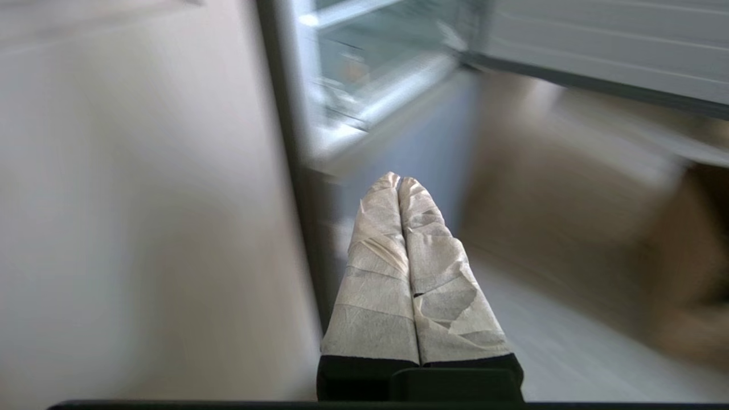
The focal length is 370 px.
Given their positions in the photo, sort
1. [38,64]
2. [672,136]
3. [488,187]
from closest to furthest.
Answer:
[38,64]
[488,187]
[672,136]

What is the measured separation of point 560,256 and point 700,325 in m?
0.47

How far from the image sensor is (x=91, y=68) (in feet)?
1.13

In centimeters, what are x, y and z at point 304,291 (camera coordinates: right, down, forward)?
(-12.3, 18.6, 82.4)

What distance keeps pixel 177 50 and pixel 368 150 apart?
35.7cm

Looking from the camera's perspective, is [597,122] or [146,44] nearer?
[146,44]

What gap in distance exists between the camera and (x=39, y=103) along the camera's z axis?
32.3cm

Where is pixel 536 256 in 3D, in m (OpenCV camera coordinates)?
(0.695, 0.200, 1.482)

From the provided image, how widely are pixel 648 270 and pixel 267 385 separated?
1363 mm

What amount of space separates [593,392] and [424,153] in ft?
2.99

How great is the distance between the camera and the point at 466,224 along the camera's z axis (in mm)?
1600

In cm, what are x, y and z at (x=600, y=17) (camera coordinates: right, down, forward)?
(46.3, -36.4, 72.1)

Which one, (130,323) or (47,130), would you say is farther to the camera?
(130,323)

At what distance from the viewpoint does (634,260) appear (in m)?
1.47

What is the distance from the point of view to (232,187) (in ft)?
1.76

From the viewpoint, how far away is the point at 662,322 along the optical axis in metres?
1.20

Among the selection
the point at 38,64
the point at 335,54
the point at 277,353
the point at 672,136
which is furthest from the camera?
the point at 672,136

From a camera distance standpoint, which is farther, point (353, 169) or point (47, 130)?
point (353, 169)

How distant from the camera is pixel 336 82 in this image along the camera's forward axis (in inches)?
24.00

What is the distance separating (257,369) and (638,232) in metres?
1.52

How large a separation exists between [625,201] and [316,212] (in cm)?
166.9

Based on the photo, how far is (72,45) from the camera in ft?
1.07

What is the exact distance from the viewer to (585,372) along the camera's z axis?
1.15 m
